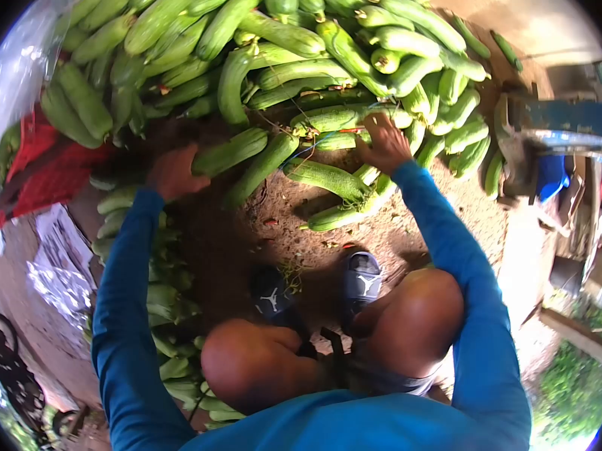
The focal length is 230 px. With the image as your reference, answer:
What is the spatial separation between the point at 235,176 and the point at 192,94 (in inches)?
9.18

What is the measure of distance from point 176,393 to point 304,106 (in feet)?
3.253

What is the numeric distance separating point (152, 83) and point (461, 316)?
0.737 meters

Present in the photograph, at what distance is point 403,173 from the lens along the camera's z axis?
355 mm

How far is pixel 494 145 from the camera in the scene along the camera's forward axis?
0.566 m

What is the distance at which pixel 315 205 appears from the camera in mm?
606

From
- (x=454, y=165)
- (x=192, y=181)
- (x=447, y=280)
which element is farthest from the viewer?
(x=454, y=165)

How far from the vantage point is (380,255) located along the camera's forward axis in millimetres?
668

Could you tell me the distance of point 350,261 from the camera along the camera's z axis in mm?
637

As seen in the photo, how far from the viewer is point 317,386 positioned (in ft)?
1.067

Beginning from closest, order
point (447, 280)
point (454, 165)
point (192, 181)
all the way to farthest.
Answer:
point (447, 280) → point (192, 181) → point (454, 165)

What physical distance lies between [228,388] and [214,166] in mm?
401

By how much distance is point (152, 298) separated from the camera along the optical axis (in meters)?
0.458

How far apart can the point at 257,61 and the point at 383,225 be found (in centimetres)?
53.8

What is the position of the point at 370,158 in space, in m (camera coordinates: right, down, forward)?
(0.126, -0.123, 0.396)

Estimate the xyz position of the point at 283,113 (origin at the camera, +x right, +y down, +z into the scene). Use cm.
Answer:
(-4.4, -28.0, 52.6)

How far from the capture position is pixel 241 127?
50.0cm

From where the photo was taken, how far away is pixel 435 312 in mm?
247

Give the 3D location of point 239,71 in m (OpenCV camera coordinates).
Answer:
(-0.121, -0.307, 0.372)

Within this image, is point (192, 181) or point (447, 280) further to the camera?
point (192, 181)

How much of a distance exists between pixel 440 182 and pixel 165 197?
73.6cm
